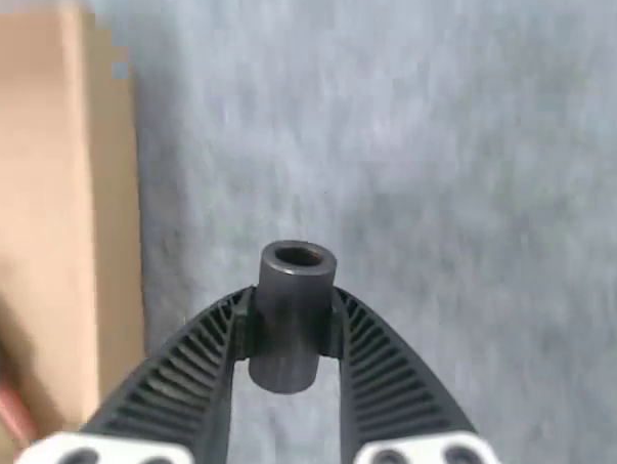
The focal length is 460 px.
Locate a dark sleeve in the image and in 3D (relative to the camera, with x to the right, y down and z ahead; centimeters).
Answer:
(292, 324), at (-0.4, 2.3, 11.4)

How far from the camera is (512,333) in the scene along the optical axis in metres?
0.17

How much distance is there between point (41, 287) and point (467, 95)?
192 millimetres

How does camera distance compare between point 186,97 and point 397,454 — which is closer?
point 397,454

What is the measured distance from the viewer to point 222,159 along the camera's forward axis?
195mm

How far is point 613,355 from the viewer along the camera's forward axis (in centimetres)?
16.8

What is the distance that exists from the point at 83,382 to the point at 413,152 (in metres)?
0.14

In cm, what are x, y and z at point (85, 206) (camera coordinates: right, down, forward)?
(-7.1, -0.8, 14.9)

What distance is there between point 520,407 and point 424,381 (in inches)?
3.89

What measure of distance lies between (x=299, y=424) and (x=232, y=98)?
0.14 metres

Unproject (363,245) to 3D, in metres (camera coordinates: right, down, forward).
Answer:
(0.022, 0.005, 0.183)

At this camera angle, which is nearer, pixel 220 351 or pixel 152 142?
pixel 220 351

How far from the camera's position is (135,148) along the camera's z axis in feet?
0.62

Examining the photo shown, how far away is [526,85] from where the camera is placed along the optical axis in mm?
190

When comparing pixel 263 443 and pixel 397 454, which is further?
pixel 263 443

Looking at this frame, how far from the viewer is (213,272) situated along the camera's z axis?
186mm

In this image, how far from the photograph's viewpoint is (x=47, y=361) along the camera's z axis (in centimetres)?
18.5

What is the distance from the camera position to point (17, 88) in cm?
20.6
